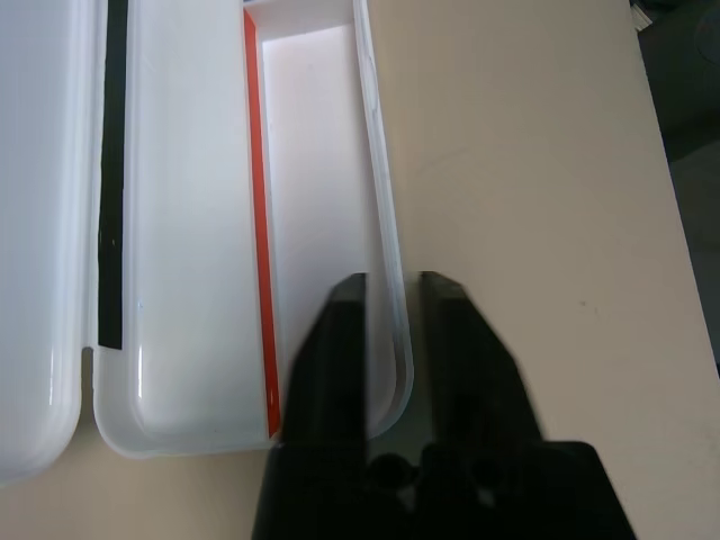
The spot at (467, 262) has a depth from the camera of thirteen centimetres.
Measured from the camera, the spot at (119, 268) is fourteen centimetres away.
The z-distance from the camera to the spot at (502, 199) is thirteen centimetres.
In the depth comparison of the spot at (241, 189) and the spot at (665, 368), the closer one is the spot at (665, 368).
